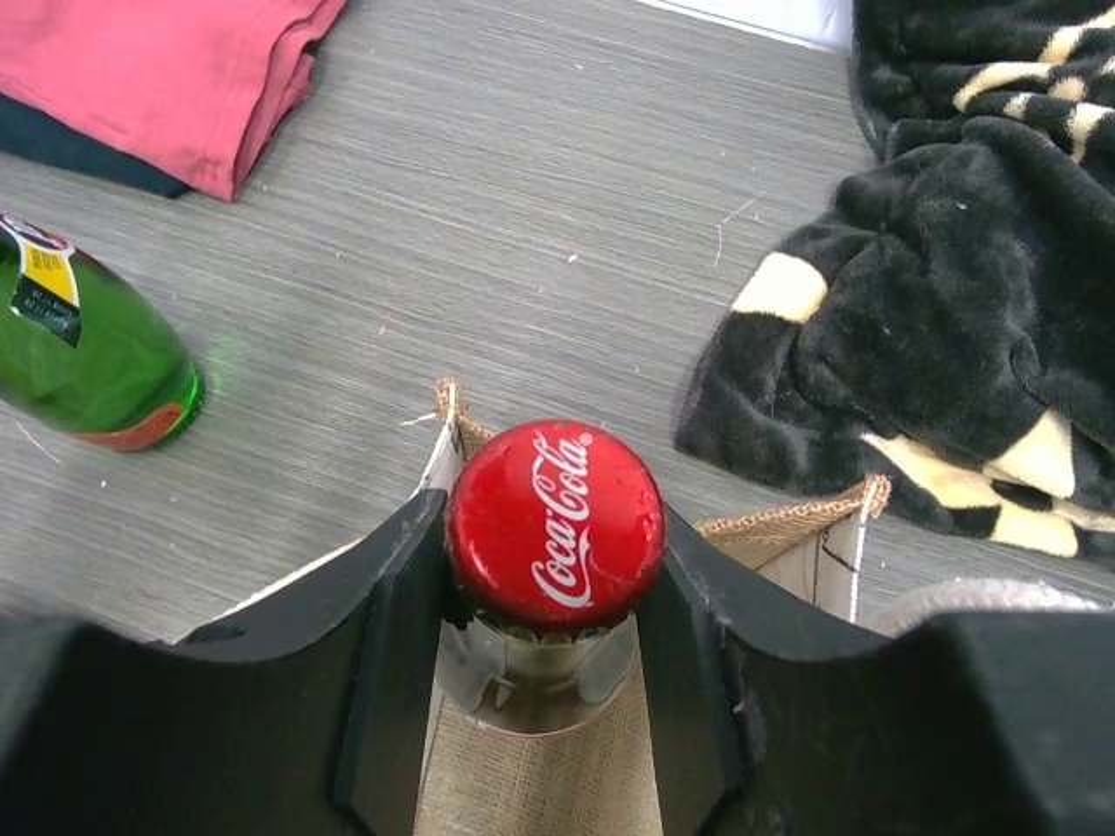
1. i wonder if the cola bottle located at (554, 521) is wider than 70 millimetres
(yes/no)
No.
2. Along the viewing direction, how far away is the cola bottle located at (554, 521)?
109 millimetres.
